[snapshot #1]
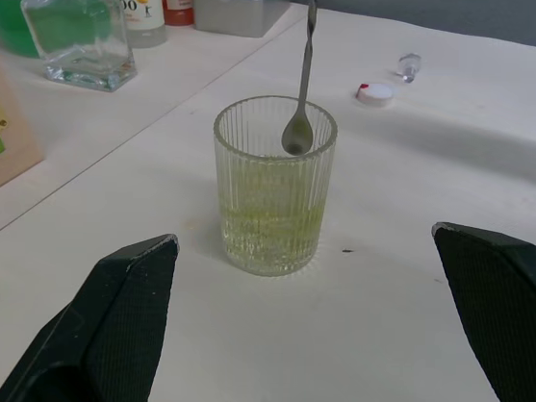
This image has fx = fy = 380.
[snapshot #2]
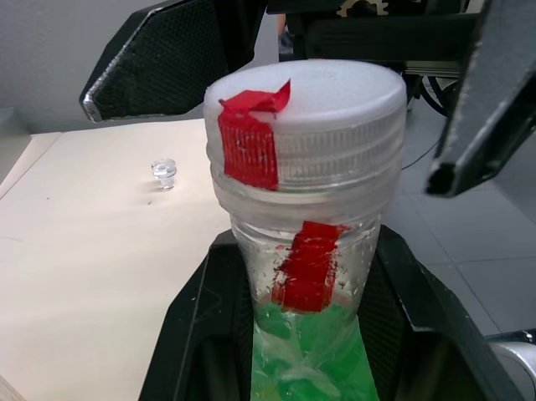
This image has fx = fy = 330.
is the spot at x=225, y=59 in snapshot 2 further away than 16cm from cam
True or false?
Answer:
False
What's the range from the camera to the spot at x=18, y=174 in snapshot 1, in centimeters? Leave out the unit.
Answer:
31
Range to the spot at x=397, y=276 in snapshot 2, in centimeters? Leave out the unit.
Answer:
6
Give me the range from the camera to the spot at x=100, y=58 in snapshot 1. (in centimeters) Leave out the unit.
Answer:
40
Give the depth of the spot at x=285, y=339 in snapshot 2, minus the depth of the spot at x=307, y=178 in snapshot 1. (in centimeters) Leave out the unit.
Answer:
-14
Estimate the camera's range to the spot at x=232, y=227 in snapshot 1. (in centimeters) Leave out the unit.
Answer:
24
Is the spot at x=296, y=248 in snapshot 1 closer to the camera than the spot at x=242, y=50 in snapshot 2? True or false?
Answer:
False
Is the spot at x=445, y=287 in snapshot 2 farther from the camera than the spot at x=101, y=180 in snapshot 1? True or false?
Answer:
False
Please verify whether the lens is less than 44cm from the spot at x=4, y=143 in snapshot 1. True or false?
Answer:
True
